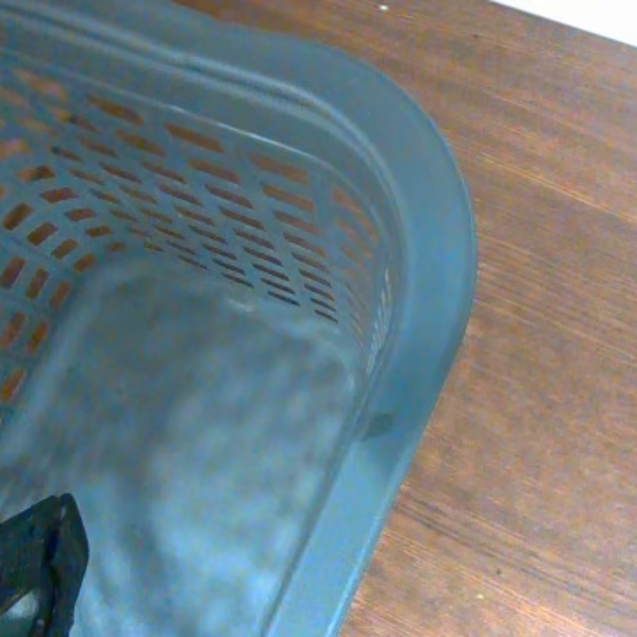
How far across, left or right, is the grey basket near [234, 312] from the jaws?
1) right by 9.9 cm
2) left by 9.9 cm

2

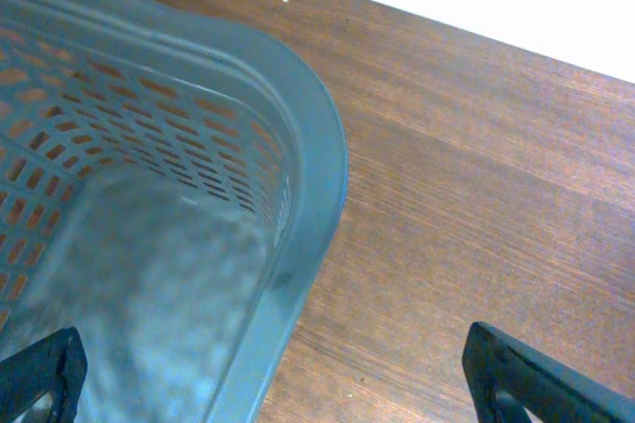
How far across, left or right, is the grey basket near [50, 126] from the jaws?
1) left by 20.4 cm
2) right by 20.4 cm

1

